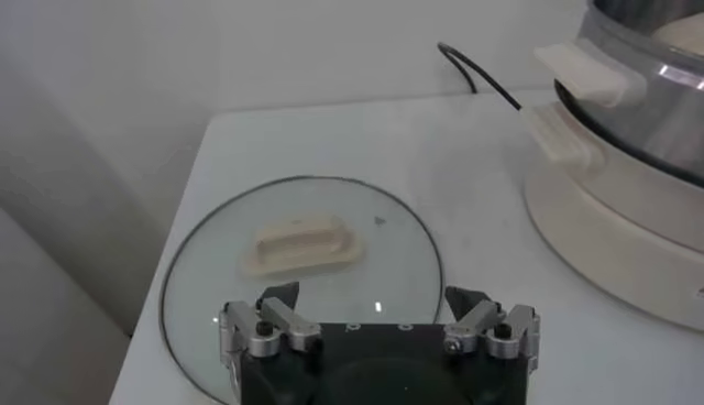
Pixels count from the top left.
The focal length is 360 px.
Input: Using depth, how far is the spot at pixel 568,185 from the spot at pixel 540,20 (centimetres)? Answer in a sentence.
Output: They're about 35 cm apart.
Input: Identify whichever of the spot at pixel 568,185 and the spot at pixel 147,174 lies farther from the camera. Answer in a sentence.
Output: The more distant is the spot at pixel 147,174.
Input: How much distance separates the camera from the spot at pixel 540,20 (centimetres)? Answer in a sentence.
Output: I'd estimate 56 cm.
Input: Which one is closer to the lens, the spot at pixel 165,195 or the spot at pixel 251,32, in this image? Tell me briefly.
Output: The spot at pixel 251,32, it seems.
